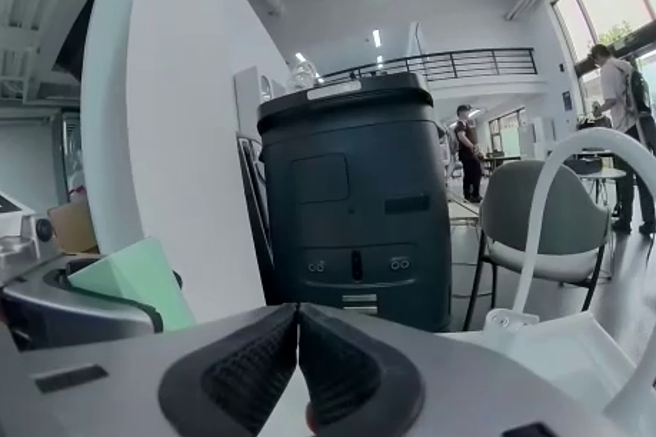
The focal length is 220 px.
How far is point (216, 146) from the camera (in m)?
0.389
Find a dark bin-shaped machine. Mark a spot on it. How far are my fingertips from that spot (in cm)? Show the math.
Where the fingertips would meet: at (285, 297), depth ≈ 10.7 cm
Dark bin-shaped machine: at (358, 204), depth ≈ 54.3 cm
Ahead = object depth - fingertip depth = 54.3 - 10.7 = 43.6 cm
Right of the fingertips ≈ 15.9 cm
Down from the fingertips ≈ -3.0 cm
Straight-line distance = sqrt(ahead^2 + right^2 + down^2) = sqrt(43.6^2 + 15.9^2 + (-3.0)^2) = 46.5 cm
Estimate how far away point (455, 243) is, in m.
1.738
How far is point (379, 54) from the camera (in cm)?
537.0
